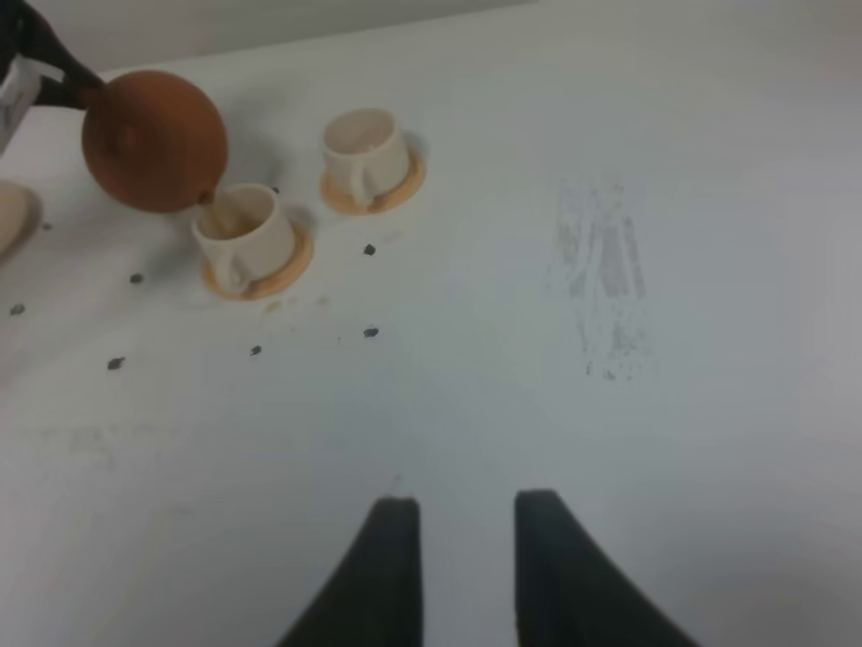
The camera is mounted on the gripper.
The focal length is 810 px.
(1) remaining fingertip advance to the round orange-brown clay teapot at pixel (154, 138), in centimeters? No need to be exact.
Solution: 37
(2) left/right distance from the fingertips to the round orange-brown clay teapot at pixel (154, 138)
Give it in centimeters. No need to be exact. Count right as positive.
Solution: -16
